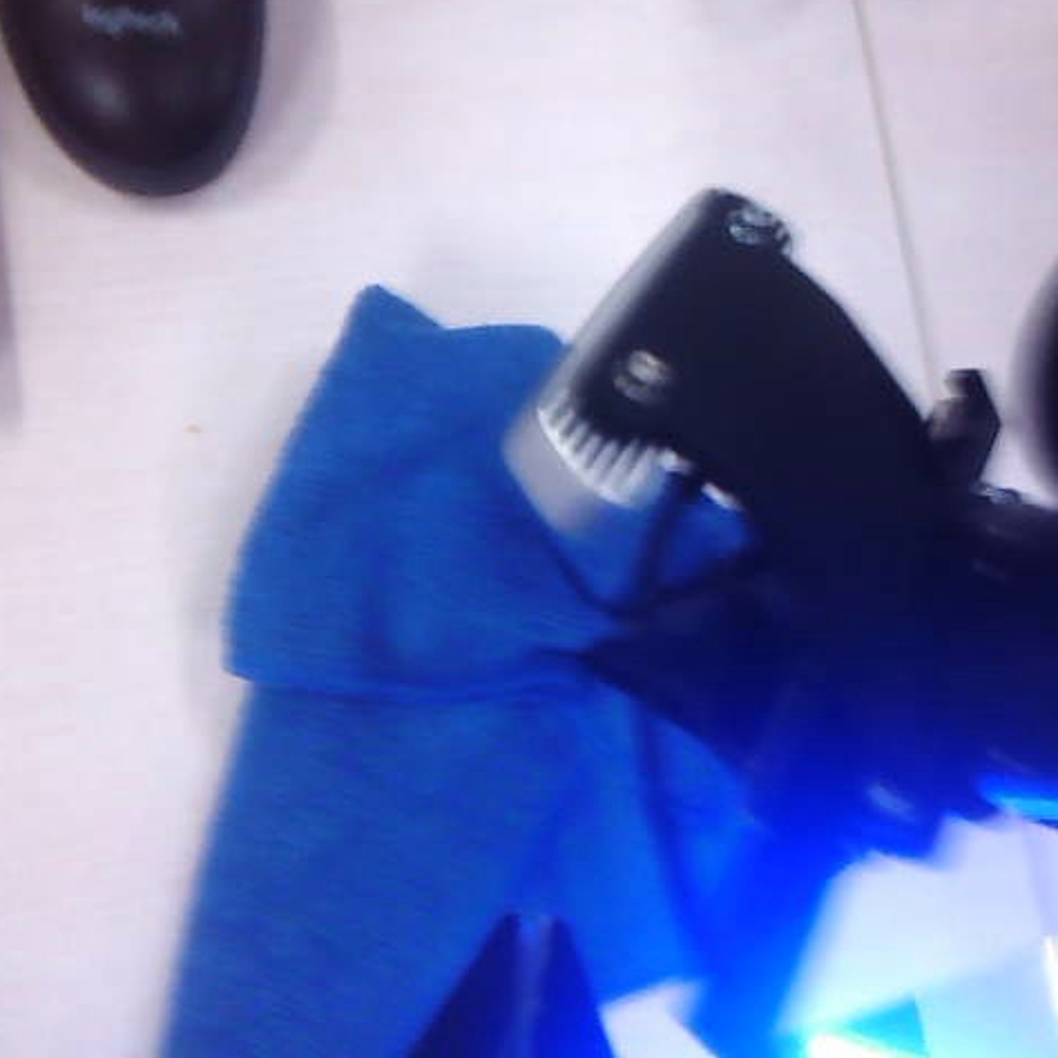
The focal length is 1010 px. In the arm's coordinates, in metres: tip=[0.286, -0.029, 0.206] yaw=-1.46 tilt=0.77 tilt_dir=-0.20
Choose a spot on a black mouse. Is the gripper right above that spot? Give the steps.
Black mouse: pixel (137, 74)
Spot straight below the gripper: (388, 814)
Gap right in the picture ≈ -0.074 m
Gap up in the picture ≈ 0.171 m
Picture right, in the arm's axes = (cos(yaw), sin(yaw)) = (cos(-1.46), sin(-1.46)) = (0.111, -0.994)
Picture up, in the arm's axes = (-sin(yaw), cos(yaw)) = (0.994, 0.111)
Move = gap right · picture right + gap up · picture up = -0.074 · (0.111, -0.994) + 0.171 · (0.994, 0.111) = (0.162, 0.093) m
Target = tip + move = (0.286, -0.029) + (0.162, 0.093) = (0.448, 0.064) m
Distance to move = √(0.162² + 0.093²) = 0.187 m
Lined up (within 0.02 m)? 0.187 ≥ 0.02, so no
